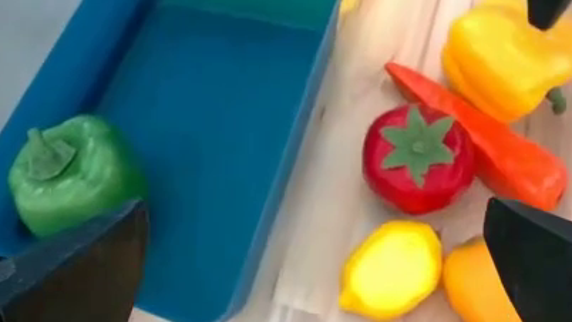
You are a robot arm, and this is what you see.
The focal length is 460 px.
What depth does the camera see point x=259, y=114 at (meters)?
about 0.355 meters

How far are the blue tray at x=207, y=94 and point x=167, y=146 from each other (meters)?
about 0.052 meters

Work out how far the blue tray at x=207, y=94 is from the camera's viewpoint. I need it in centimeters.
about 36.7 centimeters

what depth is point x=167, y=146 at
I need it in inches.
about 13.9 inches

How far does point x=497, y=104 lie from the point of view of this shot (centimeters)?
about 29.4 centimeters

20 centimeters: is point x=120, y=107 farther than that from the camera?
yes

